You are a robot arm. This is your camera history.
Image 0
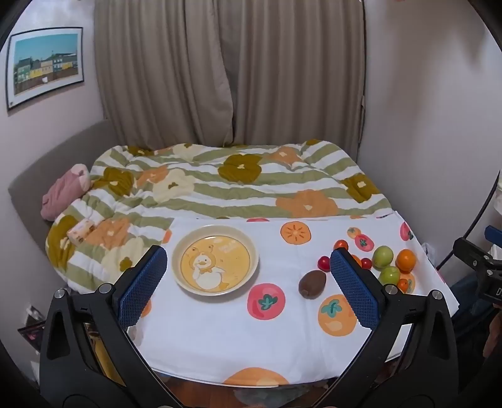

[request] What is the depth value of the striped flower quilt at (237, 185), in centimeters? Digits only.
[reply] 100.6
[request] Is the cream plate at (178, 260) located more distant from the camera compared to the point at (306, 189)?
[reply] No.
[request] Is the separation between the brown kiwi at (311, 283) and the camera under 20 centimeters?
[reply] No.
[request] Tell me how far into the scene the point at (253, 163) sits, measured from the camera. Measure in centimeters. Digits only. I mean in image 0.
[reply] 108.9
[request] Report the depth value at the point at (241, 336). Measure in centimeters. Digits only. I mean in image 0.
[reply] 27.6
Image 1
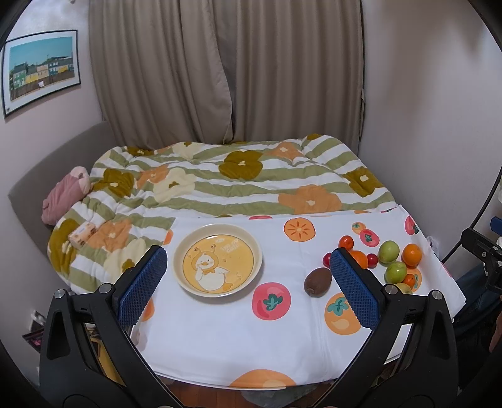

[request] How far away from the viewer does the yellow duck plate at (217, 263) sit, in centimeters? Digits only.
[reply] 40.3
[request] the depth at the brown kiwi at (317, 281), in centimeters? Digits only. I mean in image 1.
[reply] 32.1
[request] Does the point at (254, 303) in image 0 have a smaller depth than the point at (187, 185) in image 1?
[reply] Yes.
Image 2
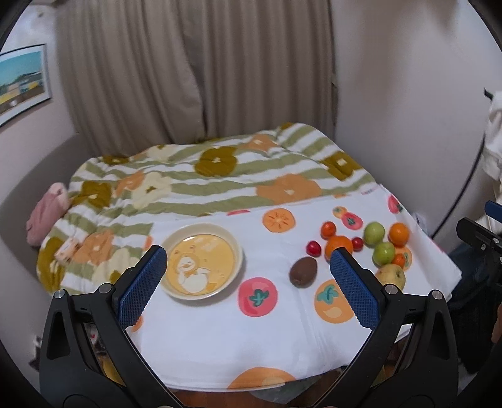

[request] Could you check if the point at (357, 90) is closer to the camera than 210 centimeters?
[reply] Yes.
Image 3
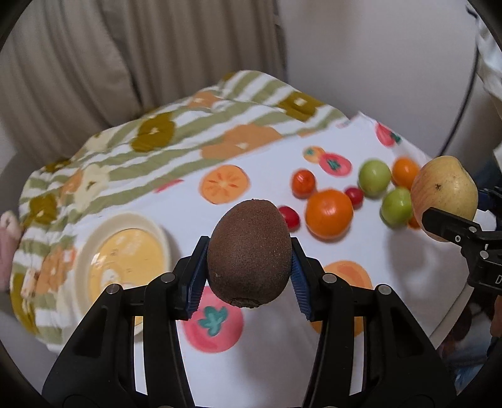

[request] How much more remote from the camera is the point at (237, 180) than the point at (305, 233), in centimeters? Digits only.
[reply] 7.6
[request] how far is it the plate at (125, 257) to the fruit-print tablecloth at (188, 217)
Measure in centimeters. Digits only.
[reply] 12.1
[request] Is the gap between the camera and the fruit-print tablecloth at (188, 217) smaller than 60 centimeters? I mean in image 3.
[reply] Yes.
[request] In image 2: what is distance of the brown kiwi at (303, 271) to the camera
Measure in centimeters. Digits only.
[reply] 32.3
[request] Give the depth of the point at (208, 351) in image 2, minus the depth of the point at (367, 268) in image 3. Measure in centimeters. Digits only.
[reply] 4.8
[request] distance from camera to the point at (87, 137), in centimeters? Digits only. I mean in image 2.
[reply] 115.0
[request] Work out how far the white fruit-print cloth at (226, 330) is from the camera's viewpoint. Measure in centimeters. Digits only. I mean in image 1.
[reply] 28.3
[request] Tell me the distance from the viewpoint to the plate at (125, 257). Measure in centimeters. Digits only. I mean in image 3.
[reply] 23.6
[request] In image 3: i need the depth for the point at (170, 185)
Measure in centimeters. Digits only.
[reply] 34.5
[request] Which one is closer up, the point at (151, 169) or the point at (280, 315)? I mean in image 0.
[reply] point at (280, 315)
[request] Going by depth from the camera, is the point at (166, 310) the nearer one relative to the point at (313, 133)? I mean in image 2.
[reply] Yes.
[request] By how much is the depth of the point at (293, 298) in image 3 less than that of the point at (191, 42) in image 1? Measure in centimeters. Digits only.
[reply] 75.6
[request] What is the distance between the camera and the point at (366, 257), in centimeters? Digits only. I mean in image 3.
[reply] 20.1
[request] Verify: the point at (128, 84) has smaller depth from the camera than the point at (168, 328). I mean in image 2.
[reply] No.
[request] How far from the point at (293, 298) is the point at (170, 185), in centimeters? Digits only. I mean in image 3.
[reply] 28.5
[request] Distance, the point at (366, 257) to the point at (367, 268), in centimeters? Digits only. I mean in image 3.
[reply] 1.5
